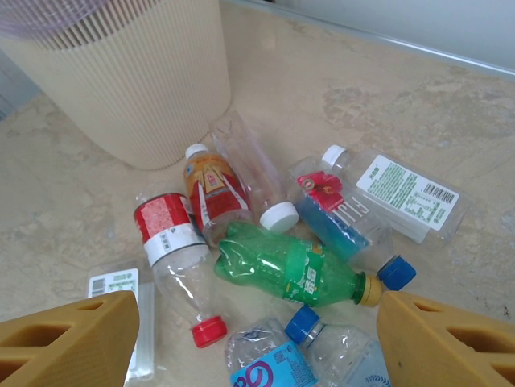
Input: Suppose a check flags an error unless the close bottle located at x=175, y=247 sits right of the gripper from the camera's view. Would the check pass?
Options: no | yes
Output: no
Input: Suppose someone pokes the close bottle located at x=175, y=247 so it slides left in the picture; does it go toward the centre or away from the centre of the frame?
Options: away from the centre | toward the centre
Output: away from the centre
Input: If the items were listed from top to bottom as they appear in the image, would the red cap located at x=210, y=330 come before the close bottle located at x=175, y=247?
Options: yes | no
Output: no
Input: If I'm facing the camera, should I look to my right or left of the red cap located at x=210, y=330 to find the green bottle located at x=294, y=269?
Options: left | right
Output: left
